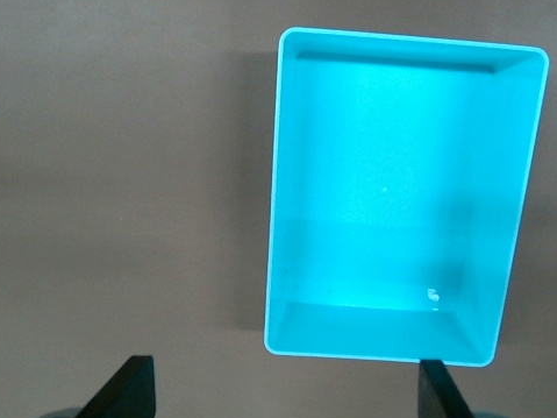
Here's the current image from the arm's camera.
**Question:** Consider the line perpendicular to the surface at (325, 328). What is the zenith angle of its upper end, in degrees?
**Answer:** 88°.

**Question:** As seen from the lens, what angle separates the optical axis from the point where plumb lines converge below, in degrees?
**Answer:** 15°.

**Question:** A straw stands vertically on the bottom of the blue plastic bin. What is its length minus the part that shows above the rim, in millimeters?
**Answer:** 100 millimetres.

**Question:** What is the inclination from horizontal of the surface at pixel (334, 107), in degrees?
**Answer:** 1°.

